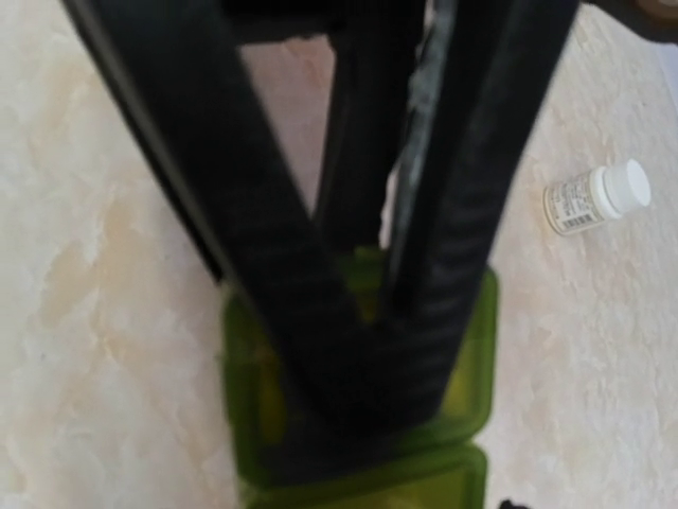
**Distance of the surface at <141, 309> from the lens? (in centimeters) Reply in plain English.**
18.0 cm.

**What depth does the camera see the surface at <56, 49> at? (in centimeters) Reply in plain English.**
18.0 cm or so.

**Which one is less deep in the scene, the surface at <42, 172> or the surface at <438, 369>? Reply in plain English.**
The surface at <438, 369> sits closer.

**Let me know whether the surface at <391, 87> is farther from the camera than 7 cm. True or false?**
true

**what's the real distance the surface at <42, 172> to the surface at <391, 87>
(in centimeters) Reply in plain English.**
It's about 13.4 cm.

